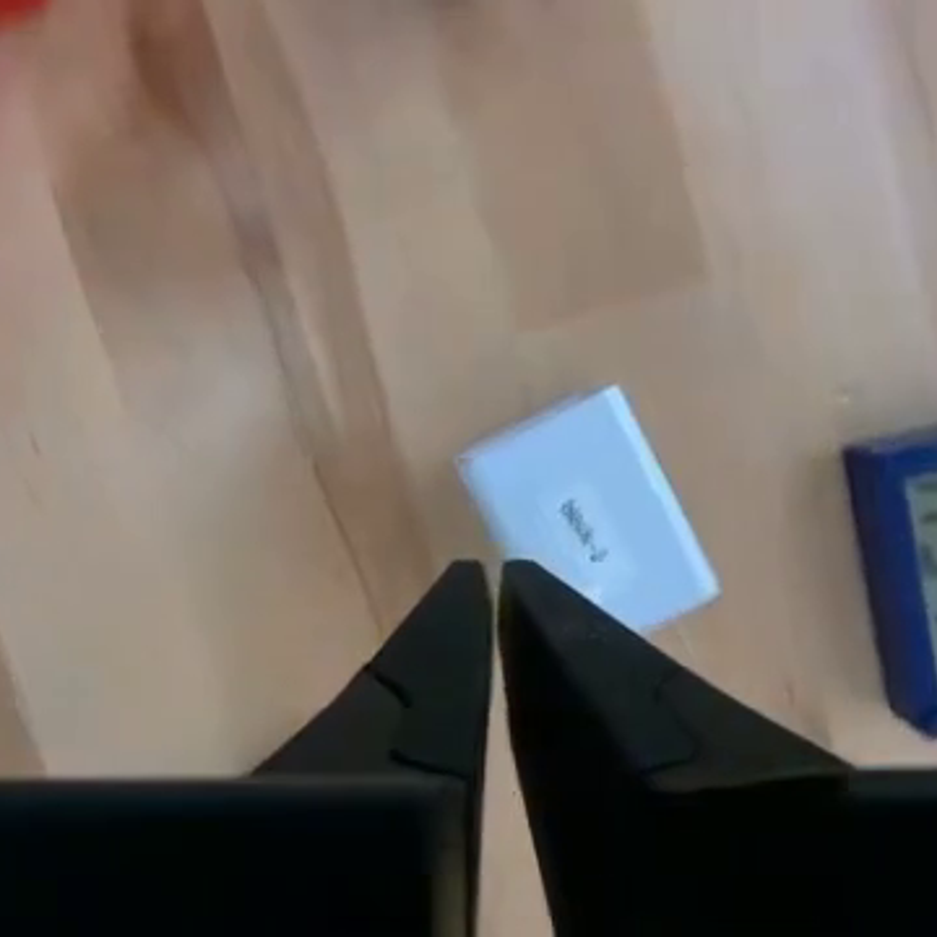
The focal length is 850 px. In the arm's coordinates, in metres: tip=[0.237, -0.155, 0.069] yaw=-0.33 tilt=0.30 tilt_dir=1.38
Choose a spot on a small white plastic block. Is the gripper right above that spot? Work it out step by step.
Small white plastic block: pixel (592, 508)
Where the gripper would land: (492, 534)
Offset right in the image ≈ 0.020 m
Offset up in the image ≈ 0.005 m
Image right, in the arm's axes = (cos(yaw), sin(yaw)) = (cos(-0.33), sin(-0.33)) = (0.946, -0.324)
Image up, in the arm's axes = (-sin(yaw), cos(yaw)) = (0.324, 0.946)
Move = offset right × image right + offset up × image up = 0.020 × (0.946, -0.324) + 0.005 × (0.324, 0.946) = (0.021, -0.002) m
Goal = tip + move = (0.237, -0.155) + (0.021, -0.002) = (0.258, -0.157) m
Distance to move = √(0.021² + (-0.002)²) = 0.021 m
Lined up (within 0.02 m)? 0.021 ≥ 0.02, so no
